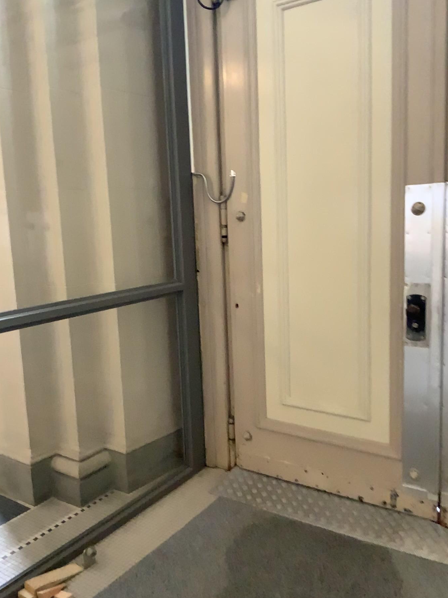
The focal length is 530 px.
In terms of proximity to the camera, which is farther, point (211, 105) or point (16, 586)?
point (211, 105)

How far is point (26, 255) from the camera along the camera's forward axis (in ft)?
9.49

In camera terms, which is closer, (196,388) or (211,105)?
(211,105)

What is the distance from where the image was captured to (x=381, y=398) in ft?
8.69

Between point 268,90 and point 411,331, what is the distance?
140 cm

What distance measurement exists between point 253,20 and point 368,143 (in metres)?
0.90

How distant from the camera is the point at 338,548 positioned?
2429 mm

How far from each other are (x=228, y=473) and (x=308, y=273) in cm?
129

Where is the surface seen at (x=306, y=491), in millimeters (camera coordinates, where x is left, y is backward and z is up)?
(-444, -2897, -1039)

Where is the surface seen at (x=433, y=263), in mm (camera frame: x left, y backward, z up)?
(-940, -2399, 159)

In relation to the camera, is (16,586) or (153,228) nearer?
(16,586)

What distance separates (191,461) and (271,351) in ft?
2.87

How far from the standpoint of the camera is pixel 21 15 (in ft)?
9.00

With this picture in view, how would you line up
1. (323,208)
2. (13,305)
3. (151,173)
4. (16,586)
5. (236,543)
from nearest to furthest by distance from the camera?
(16,586) < (236,543) < (323,208) < (13,305) < (151,173)

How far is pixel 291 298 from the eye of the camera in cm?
285

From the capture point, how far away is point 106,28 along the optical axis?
2760 millimetres

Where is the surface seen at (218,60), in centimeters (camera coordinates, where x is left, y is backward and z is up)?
(3, -288, 128)

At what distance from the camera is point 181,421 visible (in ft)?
10.6

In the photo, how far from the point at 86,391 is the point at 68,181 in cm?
116

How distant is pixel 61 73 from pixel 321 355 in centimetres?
202

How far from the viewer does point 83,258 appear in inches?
117

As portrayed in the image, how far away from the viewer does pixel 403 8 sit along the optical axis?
2.32 meters

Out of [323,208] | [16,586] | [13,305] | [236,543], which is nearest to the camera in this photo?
[16,586]
